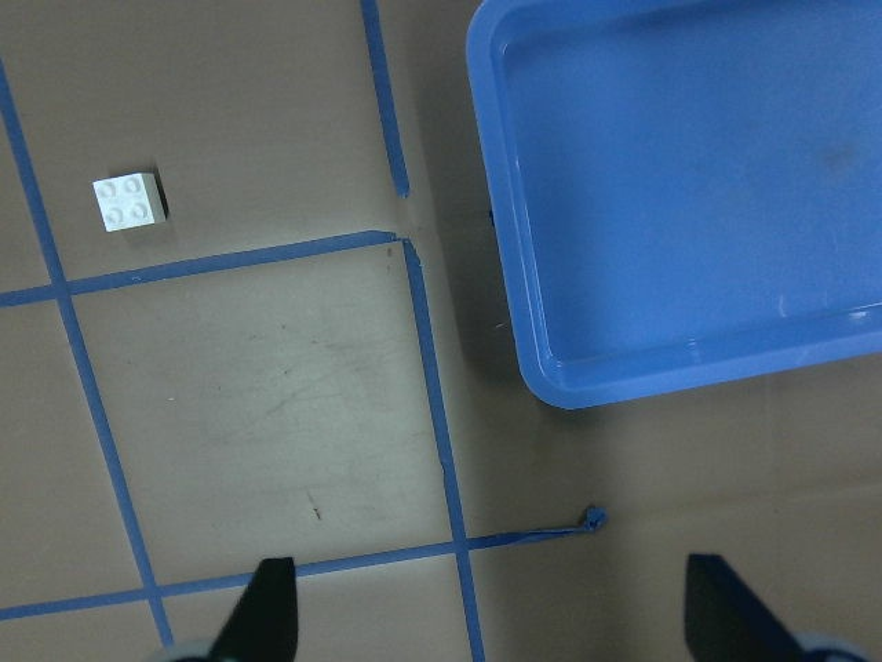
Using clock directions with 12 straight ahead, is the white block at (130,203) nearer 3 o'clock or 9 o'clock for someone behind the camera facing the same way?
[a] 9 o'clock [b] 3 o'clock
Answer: a
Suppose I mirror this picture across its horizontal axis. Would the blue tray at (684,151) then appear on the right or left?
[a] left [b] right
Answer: b
